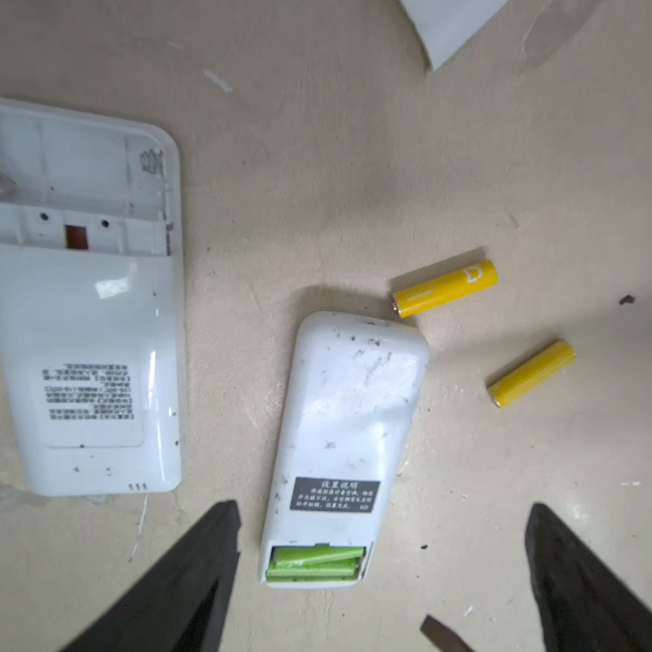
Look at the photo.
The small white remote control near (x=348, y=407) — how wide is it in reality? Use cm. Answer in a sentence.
The small white remote control near (x=348, y=407) measures 5 centimeters across.
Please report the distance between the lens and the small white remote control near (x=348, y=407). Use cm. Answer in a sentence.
The small white remote control near (x=348, y=407) has a depth from the camera of 15 centimeters.
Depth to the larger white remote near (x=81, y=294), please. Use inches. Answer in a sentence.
The distance between the lens and the larger white remote near (x=81, y=294) is 5 inches.
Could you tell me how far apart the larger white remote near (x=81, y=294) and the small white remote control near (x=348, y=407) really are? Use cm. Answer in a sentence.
The larger white remote near (x=81, y=294) and the small white remote control near (x=348, y=407) sit about 10 centimeters from each other.
